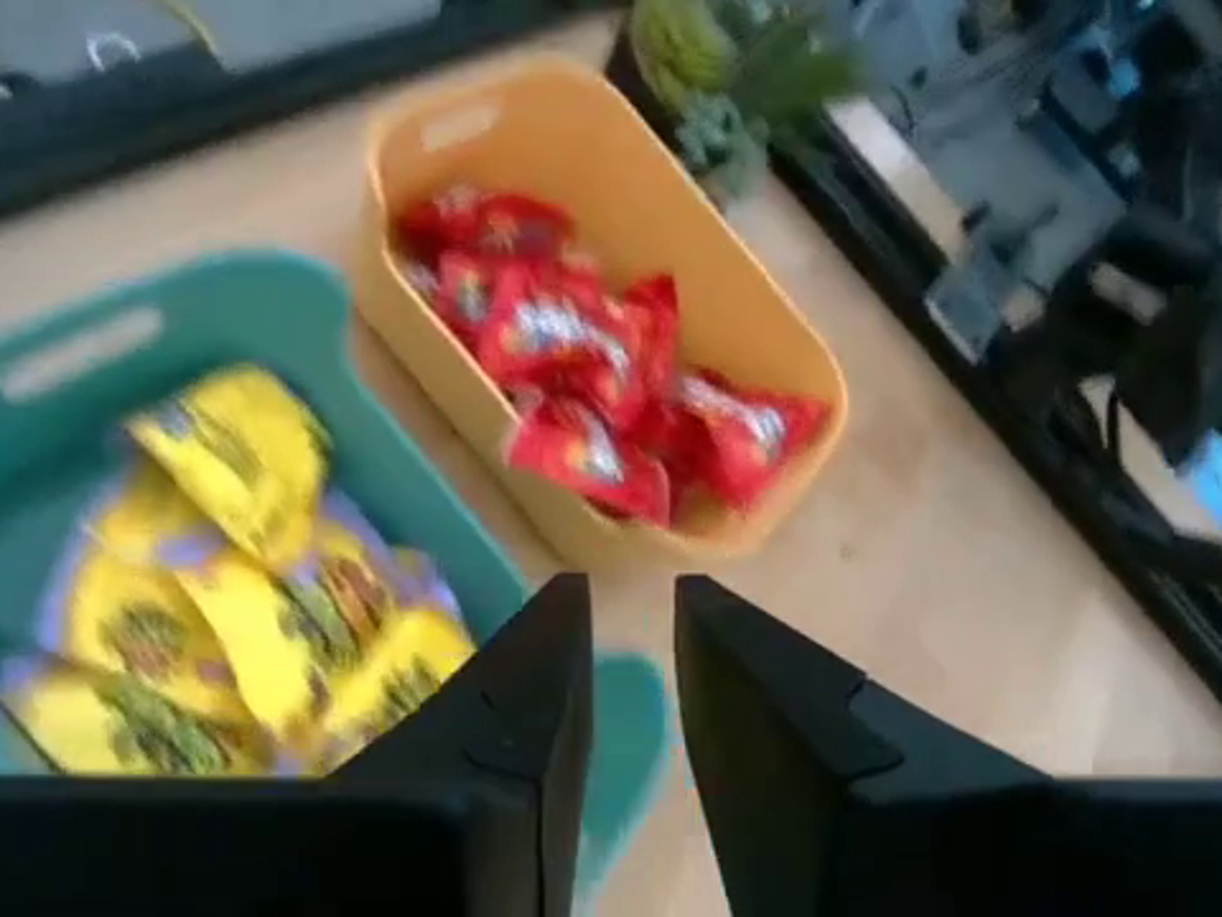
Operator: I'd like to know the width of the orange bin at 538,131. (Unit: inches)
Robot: 8 in
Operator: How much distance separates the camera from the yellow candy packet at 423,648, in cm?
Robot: 26 cm
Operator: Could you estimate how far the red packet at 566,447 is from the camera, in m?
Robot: 0.30 m
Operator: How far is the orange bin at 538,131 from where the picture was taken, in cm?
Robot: 37 cm
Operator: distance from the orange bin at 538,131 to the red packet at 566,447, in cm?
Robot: 16 cm
